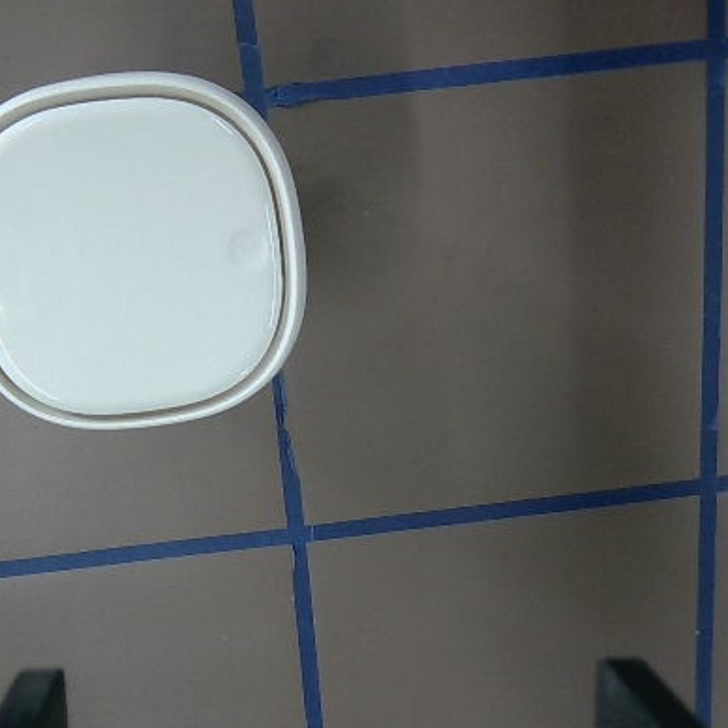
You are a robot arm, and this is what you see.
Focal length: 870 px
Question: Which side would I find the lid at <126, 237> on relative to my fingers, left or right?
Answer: left

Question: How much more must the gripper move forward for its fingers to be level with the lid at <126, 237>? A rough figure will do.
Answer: 17 cm

